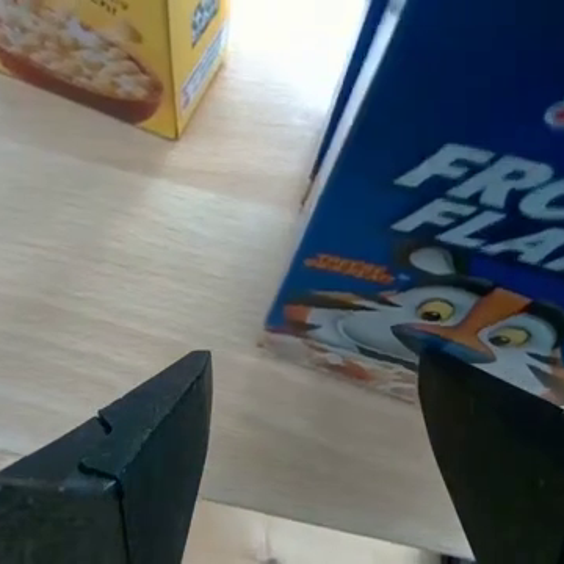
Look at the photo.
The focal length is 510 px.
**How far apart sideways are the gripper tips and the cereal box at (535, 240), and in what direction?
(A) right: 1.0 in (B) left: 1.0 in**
A

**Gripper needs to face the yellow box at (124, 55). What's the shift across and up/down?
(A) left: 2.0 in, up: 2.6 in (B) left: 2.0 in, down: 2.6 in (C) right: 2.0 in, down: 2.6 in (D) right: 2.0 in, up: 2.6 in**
A

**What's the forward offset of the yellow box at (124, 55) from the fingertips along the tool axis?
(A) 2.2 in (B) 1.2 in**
A

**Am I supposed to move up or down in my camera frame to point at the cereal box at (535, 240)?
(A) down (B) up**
B

